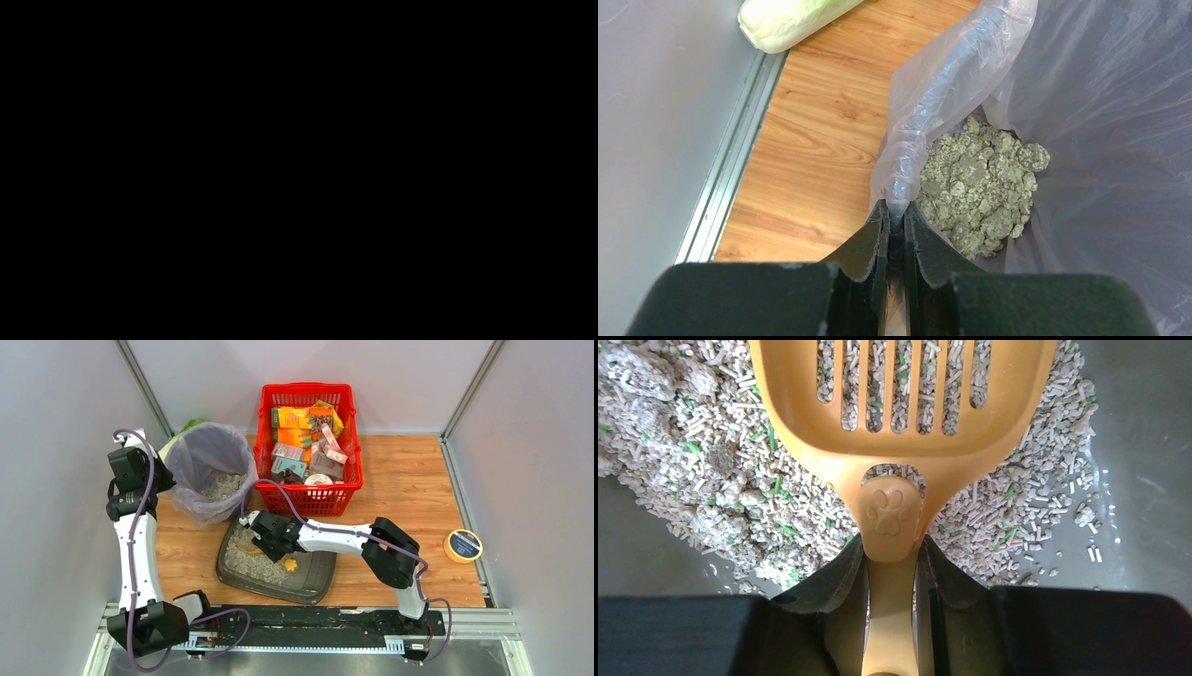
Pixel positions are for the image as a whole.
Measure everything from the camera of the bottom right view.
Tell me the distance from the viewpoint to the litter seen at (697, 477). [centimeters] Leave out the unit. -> 14.0
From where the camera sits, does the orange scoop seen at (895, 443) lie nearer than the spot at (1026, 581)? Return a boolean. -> true
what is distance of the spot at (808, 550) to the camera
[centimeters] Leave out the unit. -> 16.3
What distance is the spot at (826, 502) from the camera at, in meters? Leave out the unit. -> 0.158
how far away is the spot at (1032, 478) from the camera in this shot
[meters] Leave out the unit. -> 0.155
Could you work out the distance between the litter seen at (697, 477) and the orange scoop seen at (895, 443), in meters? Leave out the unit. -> 0.092
